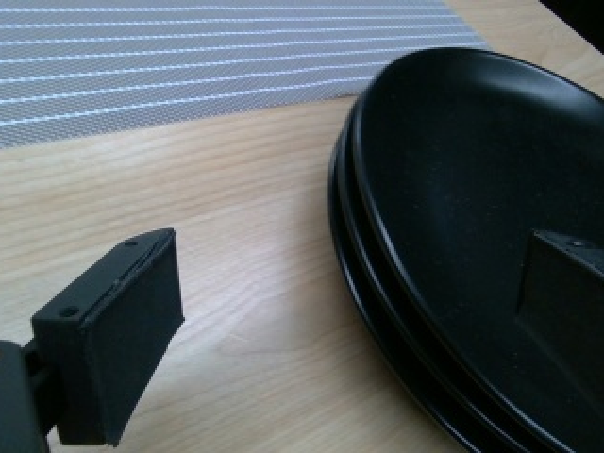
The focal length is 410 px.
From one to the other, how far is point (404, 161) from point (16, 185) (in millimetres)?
155

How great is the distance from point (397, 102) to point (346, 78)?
79 mm

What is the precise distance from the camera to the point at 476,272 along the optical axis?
169mm

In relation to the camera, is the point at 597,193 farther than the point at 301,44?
No

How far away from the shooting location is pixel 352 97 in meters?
0.246

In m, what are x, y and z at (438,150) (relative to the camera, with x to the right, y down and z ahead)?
(0.066, -0.037, 0.196)

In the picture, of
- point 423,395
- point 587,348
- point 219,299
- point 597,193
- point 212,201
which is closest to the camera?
point 587,348

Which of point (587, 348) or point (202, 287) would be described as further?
point (202, 287)

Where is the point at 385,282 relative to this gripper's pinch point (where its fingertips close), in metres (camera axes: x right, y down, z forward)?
(0.014, 0.010, 0.019)

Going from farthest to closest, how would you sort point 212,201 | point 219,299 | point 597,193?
1. point 597,193
2. point 212,201
3. point 219,299

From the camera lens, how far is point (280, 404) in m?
0.138

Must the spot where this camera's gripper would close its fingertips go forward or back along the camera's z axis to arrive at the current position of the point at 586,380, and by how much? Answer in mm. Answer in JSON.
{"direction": "back", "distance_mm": 41}

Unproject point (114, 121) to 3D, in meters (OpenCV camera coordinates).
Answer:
(-0.083, -0.046, 0.184)

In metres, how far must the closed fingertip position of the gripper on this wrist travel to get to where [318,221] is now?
0.074

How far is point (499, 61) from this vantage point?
0.727ft

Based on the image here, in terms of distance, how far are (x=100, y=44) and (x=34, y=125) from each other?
2.49 inches

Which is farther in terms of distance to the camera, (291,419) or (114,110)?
(114,110)

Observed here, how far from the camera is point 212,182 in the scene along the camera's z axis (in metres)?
0.181

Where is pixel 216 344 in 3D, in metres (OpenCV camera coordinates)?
(-0.030, 0.041, 0.144)

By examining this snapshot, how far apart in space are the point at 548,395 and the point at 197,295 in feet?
0.399

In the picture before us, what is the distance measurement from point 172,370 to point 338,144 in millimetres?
106

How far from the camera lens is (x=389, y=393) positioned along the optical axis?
152mm

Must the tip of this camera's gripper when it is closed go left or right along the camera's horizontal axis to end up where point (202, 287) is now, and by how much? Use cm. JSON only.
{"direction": "left", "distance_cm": 5.0}

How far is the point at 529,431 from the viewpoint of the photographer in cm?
10.3

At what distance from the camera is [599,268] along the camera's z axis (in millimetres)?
70

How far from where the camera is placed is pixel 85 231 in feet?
0.499
